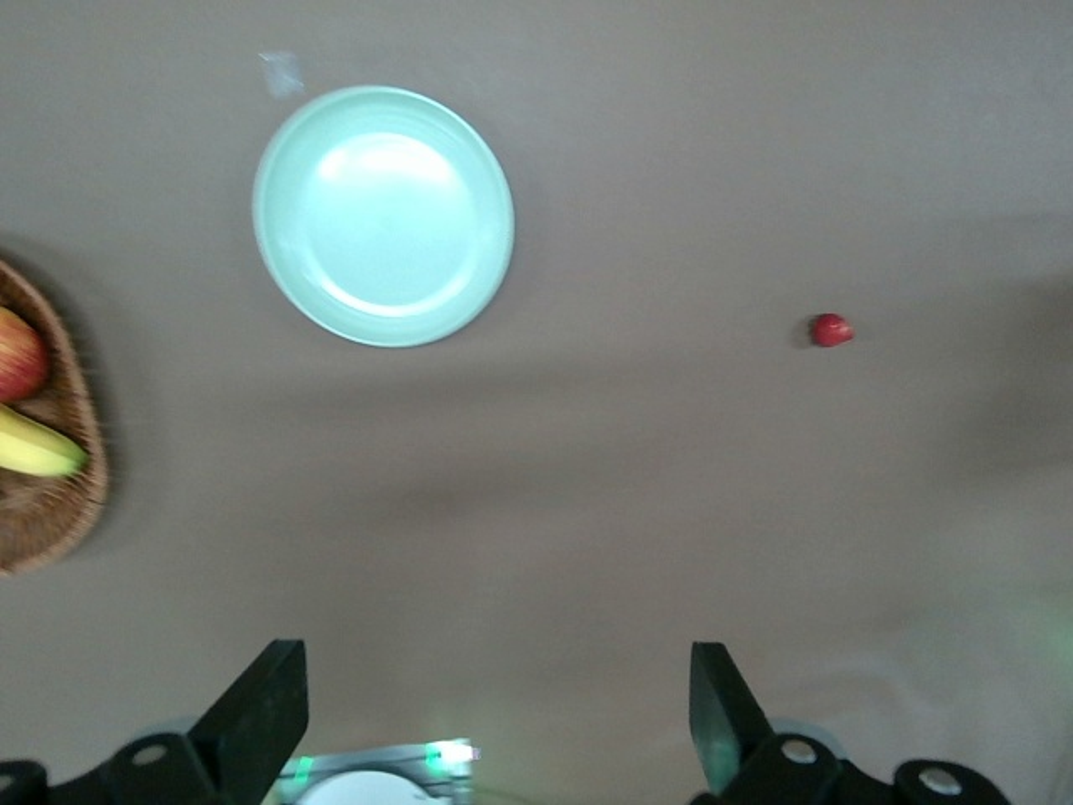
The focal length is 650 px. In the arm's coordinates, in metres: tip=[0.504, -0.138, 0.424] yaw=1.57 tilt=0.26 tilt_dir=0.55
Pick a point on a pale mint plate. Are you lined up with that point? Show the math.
Pale mint plate: pixel (386, 210)
Going straight down, the gripper lands at: (461, 334)
Error right in the picture ≈ -0.056 m
Error up in the picture ≈ 0.106 m
Picture right, in the arm's axes = (cos(yaw), sin(yaw)) = (cos(1.57), sin(1.57)) = (0.001, 1.000)
Picture up, in the arm's axes = (-sin(yaw), cos(yaw)) = (-1.000, 0.001)
Move = error right × picture right + error up × picture up = -0.056 × (0.001, 1.000) + 0.106 × (-1.000, 0.001) = (-0.106, -0.056) m
Goal = tip + move = (0.504, -0.138) + (-0.106, -0.056) = (0.398, -0.194) m
Length of the move = √((-0.106)² + (-0.056)²) = 0.120 m
Lined up (within 0.02 m)? 0.120 ≥ 0.02, so no
